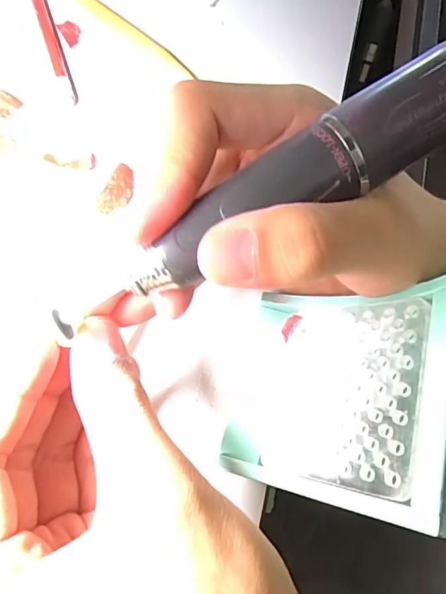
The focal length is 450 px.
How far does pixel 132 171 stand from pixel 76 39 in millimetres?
108

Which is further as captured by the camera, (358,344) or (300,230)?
(358,344)

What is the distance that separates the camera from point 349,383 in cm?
16.2

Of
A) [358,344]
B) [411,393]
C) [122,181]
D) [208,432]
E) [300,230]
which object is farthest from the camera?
[122,181]

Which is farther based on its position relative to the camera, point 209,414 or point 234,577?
point 209,414

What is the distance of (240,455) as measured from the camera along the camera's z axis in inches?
7.05

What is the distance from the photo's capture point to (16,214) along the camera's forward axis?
0.782 ft

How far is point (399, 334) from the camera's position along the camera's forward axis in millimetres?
151

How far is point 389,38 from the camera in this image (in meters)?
0.444

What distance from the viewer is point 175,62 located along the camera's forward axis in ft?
0.860

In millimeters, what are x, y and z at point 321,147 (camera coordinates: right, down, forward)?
(28, -42, 125)

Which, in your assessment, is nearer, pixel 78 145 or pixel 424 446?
pixel 424 446

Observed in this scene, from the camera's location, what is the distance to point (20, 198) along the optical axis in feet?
0.780

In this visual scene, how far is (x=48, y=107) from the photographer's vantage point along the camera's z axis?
255 mm

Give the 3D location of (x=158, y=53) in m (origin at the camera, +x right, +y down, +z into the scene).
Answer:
(-0.038, -0.145, 0.265)

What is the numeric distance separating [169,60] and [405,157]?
0.185m

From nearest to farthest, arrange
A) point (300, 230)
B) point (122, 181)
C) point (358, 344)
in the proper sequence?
point (300, 230)
point (358, 344)
point (122, 181)

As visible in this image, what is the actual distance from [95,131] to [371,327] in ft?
0.606

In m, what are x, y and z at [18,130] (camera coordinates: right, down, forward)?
(-0.112, -0.092, 0.249)

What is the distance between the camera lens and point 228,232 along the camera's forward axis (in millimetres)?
121

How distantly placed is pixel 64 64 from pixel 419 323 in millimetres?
247

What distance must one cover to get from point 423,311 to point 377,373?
26 mm
